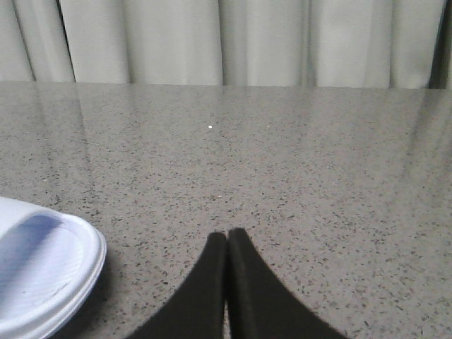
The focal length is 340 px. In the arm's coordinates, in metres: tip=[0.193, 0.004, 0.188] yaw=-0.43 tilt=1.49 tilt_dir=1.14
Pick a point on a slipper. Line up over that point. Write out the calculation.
Slipper: at (52, 252)
Spot straight below the gripper: below the image
Gap right in the image ≈ -0.105 m
Gap up in the image ≈ 0.074 m
Image right, in the arm's axes = (cos(yaw), sin(yaw)) = (cos(-0.43), sin(-0.43)) = (0.909, -0.417)
Image up, in the arm's axes = (-sin(yaw), cos(yaw)) = (0.417, 0.909)
Move = gap right · image right + gap up · image up = -0.105 · (0.909, -0.417) + 0.074 · (0.417, 0.909) = (-0.065, 0.111) m
Goal = tip + move = (0.193, 0.004) + (-0.065, 0.111) = (0.128, 0.115) m
Length of the move = √((-0.065)² + 0.111²) = 0.129 m
Already lined up (within 0.02 m)? 0.129 ≥ 0.02, so no
